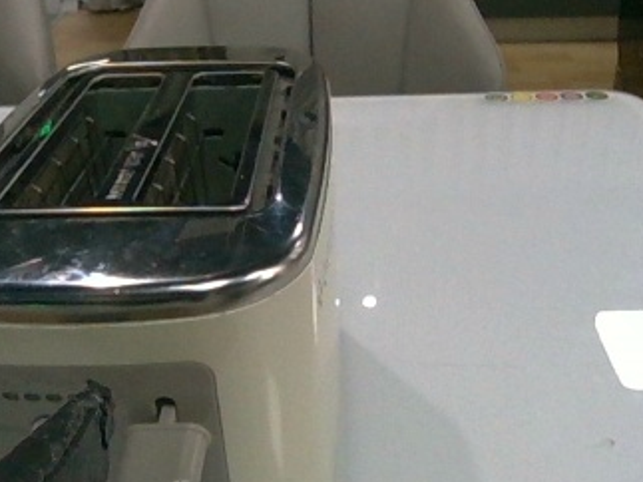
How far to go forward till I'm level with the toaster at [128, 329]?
0.127 m
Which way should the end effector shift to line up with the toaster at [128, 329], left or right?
left
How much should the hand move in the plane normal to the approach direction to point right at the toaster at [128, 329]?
0.077 m left, then 0.090 m down
